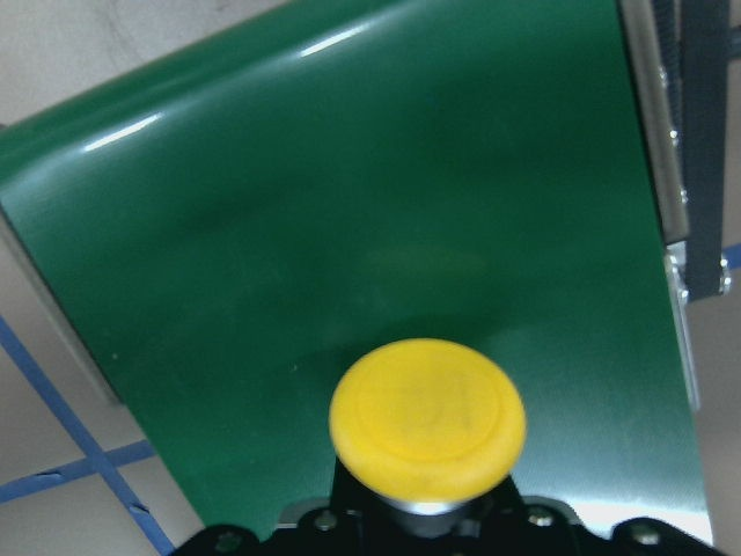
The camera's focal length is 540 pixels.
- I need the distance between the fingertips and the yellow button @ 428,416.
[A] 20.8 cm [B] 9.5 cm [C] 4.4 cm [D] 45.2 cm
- [C]
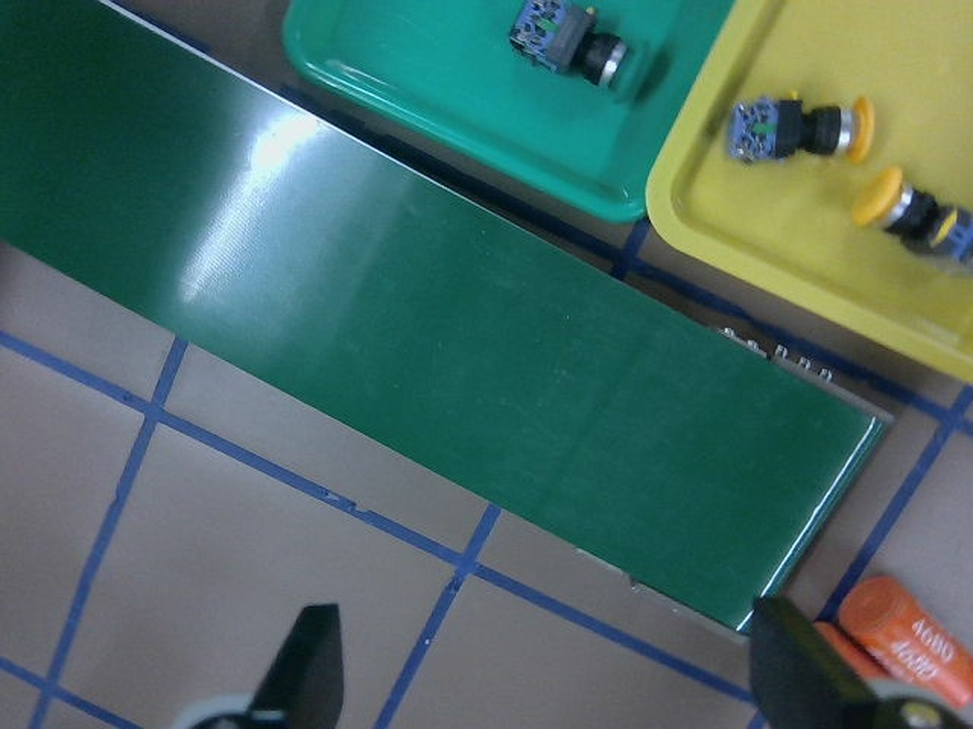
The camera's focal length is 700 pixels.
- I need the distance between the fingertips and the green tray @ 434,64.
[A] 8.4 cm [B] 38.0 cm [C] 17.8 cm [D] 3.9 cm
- [B]
